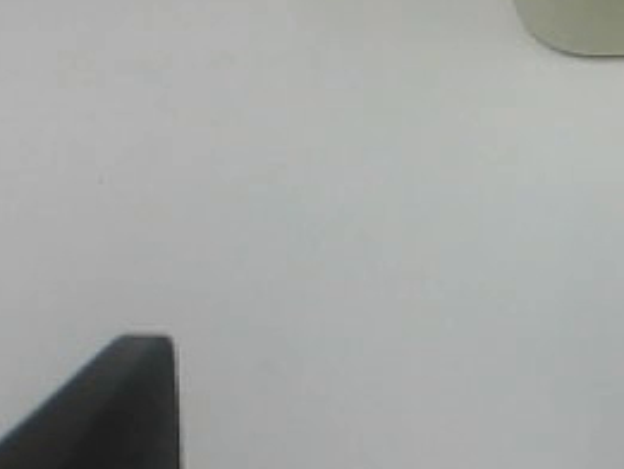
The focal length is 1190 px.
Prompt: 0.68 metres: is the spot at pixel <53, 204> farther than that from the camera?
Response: No.

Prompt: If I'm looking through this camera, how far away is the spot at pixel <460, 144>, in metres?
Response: 0.447 metres, roughly.

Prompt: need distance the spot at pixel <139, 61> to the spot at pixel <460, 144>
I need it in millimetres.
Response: Straight line: 136 millimetres.

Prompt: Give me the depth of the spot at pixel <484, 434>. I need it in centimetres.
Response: Around 38.2 centimetres.

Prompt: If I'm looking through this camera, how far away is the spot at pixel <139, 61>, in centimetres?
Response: Roughly 48.6 centimetres.

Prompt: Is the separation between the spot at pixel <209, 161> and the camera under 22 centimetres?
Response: No.

